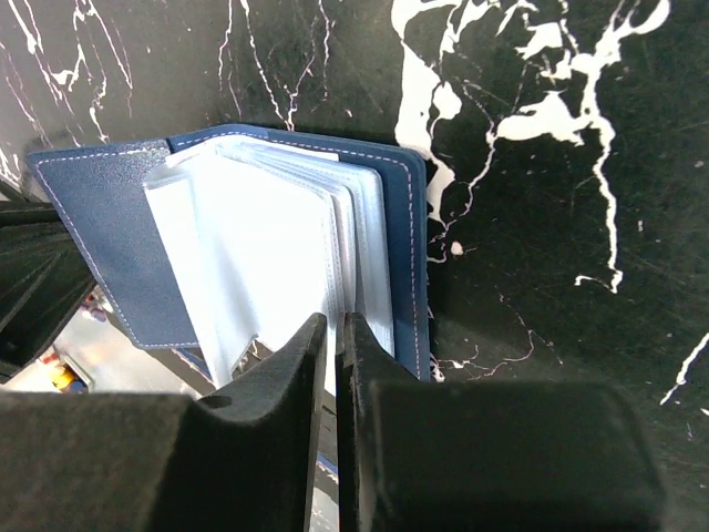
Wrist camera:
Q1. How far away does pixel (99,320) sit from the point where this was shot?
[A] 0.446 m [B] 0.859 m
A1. A

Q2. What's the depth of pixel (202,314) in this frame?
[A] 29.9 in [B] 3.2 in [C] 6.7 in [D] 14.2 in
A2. C

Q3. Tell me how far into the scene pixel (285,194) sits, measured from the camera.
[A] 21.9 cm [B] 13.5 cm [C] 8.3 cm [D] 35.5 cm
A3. B

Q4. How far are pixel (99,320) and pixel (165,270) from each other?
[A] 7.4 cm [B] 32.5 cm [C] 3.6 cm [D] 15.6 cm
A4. B

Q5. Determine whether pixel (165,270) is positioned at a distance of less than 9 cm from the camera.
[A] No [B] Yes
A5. A

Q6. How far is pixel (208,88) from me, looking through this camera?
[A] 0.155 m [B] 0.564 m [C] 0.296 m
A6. A

